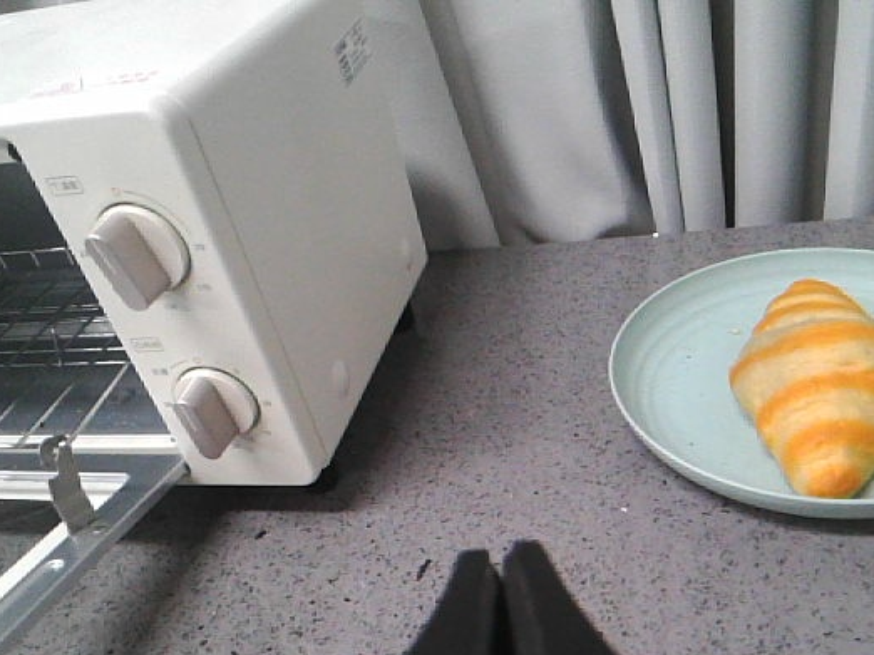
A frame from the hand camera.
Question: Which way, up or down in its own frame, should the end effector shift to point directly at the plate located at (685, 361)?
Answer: down

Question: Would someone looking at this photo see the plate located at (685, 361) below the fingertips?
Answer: no

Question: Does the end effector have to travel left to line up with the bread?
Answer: no

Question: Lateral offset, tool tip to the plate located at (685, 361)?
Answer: right by 10.2 cm

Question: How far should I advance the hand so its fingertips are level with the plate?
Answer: 32.1 cm

